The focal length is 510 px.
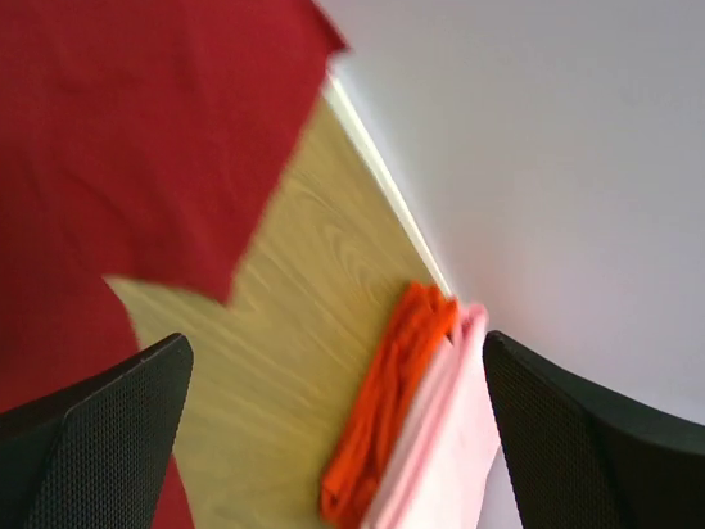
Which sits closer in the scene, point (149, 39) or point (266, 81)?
point (149, 39)

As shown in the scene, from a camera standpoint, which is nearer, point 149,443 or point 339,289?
point 149,443

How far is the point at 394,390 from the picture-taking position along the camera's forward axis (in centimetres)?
38.4

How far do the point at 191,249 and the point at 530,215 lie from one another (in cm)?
25.1

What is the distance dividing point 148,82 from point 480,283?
1.210 feet

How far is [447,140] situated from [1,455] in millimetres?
320

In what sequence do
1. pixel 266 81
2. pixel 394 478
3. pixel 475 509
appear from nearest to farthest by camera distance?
pixel 266 81 → pixel 394 478 → pixel 475 509

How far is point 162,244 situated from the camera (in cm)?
22.7

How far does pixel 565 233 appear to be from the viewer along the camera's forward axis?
1.231 ft

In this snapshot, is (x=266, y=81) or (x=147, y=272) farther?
(x=266, y=81)

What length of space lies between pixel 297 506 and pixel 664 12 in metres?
0.35

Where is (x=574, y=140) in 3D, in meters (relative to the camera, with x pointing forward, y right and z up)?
(0.298, 0.132, 0.073)

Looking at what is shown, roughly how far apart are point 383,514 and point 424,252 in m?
0.22

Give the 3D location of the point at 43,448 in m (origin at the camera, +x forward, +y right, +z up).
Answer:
(0.079, -0.049, -0.029)

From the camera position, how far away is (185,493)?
262 mm

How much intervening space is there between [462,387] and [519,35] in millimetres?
243

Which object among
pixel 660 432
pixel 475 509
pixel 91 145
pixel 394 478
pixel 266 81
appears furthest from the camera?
pixel 475 509

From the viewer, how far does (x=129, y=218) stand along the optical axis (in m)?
0.21

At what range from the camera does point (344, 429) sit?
0.38 m

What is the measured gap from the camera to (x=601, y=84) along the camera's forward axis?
26.0 cm

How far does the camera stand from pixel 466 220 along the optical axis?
417 mm

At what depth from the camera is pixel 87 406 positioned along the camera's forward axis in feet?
0.30

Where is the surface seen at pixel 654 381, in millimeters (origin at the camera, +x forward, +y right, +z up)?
(508, 309, -120)
